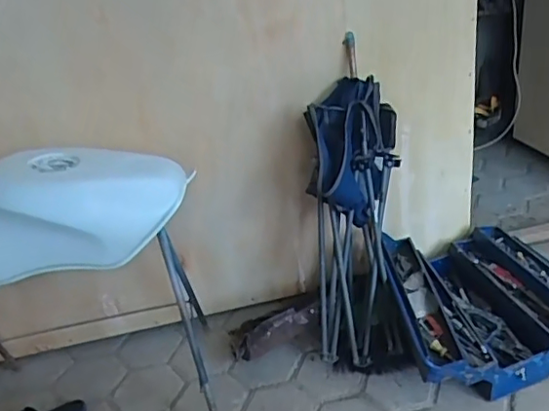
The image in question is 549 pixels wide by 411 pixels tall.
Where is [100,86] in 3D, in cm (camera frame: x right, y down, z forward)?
(-46.4, -32.1, 169.8)

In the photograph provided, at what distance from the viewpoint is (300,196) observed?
5.985ft

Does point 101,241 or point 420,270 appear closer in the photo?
point 101,241

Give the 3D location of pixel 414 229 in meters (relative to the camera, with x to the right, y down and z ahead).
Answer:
(0.451, 0.076, 1.854)

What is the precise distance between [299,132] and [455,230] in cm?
64.7

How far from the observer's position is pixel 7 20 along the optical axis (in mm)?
1603

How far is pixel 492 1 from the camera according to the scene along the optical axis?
2.568 meters

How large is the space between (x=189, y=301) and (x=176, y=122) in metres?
0.513

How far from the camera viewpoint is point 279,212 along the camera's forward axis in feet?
6.081

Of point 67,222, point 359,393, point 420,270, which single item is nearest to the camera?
point 67,222

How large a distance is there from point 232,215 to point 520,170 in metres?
1.288

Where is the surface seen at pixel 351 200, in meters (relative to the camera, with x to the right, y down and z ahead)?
(0.207, -0.014, 1.568)

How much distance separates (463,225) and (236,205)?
2.441 feet

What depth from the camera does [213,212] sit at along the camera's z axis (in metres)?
1.865

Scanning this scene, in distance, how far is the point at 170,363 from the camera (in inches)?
71.84

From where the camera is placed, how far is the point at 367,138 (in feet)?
5.118

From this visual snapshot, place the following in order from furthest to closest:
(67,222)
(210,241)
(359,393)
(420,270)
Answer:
(210,241), (420,270), (359,393), (67,222)

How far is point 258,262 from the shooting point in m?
1.935

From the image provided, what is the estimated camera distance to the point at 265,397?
1597mm

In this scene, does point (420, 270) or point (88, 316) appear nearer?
point (420, 270)

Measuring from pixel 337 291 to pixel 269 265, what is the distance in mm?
326

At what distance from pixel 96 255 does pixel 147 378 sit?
57.0 cm

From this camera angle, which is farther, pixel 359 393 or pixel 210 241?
pixel 210 241
